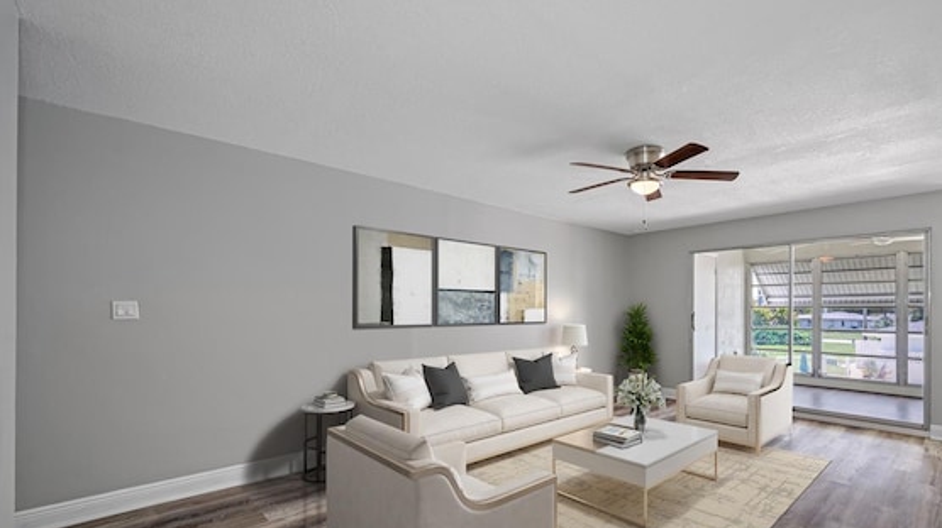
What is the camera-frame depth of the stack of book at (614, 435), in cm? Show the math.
Edges: (593, 431), (642, 440)
True span across the view ≈ 36.5 cm
Span in pixels = √((642 − 593)² + (440 − 431)²) = 50 px
Focal length ≈ 450 px
Distance = focal length × true span / span in pixels = 450 × 36.5 / 50 = 328.5 cm
